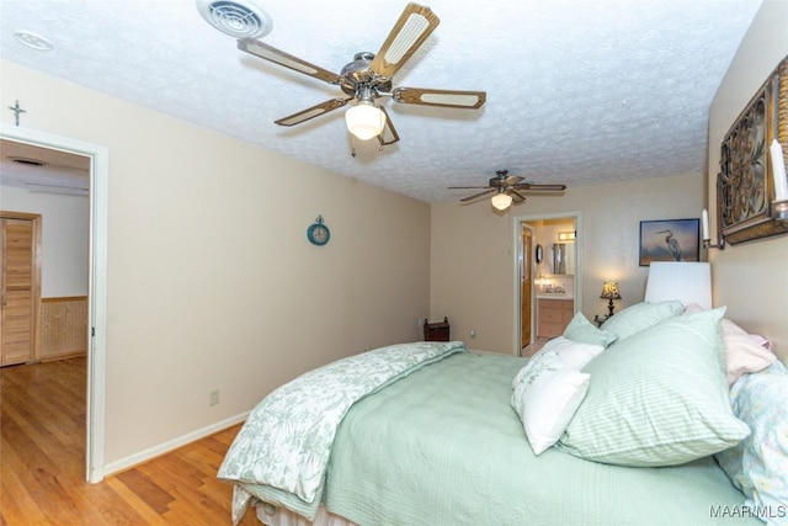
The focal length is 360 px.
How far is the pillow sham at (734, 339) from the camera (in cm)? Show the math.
Endpoints: (693, 303), (740, 376)
True span ≈ 31.4 cm
Span in pixels = sqrt((740 - 693)^2 + (376 - 303)^2) = 87 px
Depth = focal length * true span / span in pixels = 360 * 31.4 / 87 = 129.9 cm
